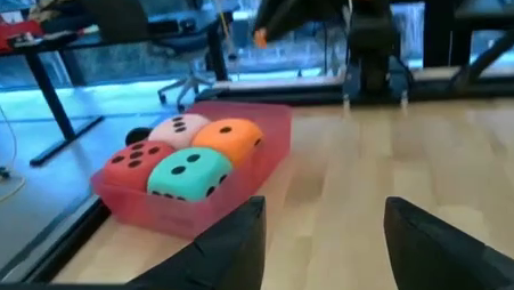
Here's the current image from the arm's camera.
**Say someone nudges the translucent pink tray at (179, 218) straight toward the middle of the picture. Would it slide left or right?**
right

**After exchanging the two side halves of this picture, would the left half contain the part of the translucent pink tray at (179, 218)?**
no

